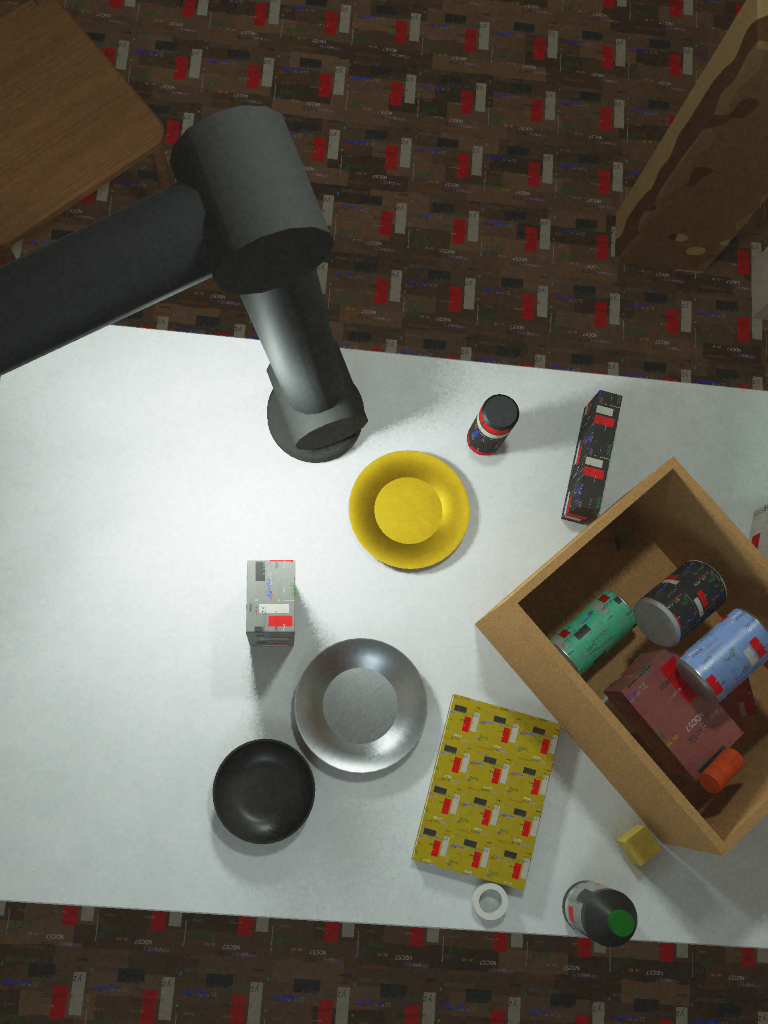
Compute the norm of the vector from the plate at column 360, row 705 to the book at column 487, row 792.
0.21 metres
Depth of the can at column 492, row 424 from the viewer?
1.49 metres
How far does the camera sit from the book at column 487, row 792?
1.49 metres
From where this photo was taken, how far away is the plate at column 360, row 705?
1.52 metres
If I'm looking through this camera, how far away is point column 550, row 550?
1.60 metres
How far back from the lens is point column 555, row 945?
2.35 metres
